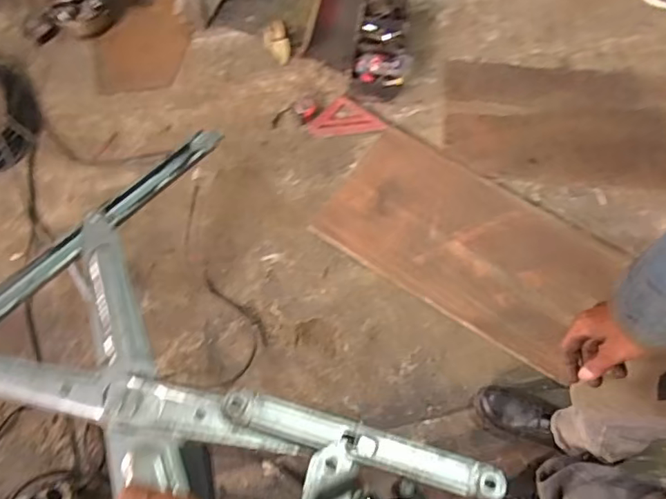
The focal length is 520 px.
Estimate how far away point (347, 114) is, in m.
1.500
